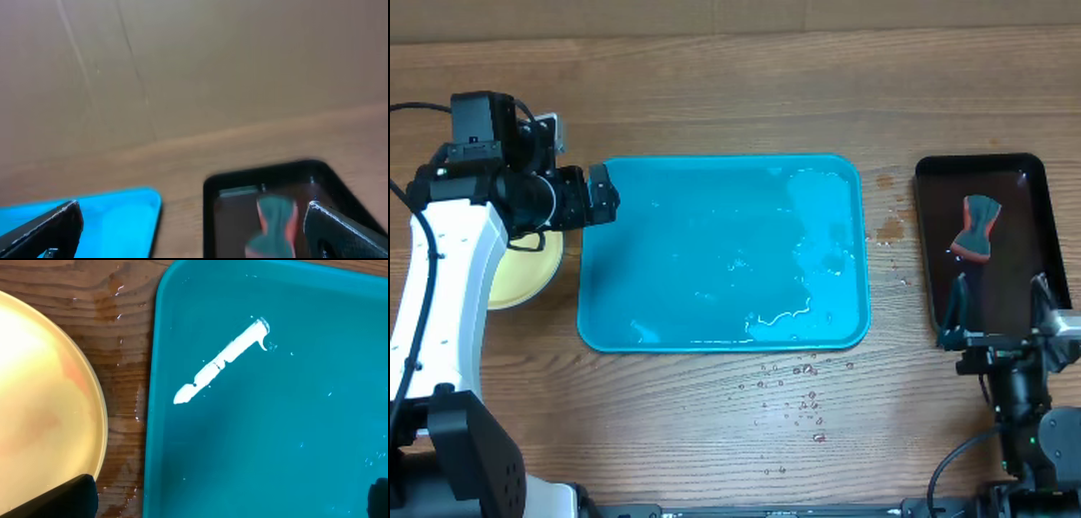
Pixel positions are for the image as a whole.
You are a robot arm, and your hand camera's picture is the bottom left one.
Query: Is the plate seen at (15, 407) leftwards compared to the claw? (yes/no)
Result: yes
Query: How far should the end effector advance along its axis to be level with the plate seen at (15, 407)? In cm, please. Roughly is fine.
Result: Something like 10 cm.
